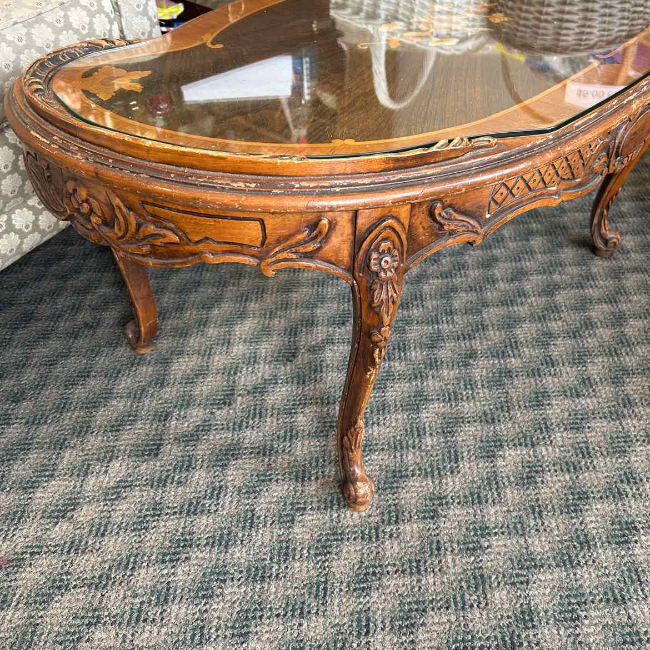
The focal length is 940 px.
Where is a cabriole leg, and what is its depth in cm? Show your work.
Position in the image: (367, 346)
Edge pixels: (346, 502), (385, 219)
Apparent span = sqrt((385 - 346)**2 + (502 - 219)**2) = 286 px
Real span ~ 39.5 cm
Distance from the camera = focal length * real span / apparent span = 940 * 39.5 / 286 = 129.8 cm
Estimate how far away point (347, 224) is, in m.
1.192
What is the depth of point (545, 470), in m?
1.529
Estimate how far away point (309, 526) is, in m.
1.451
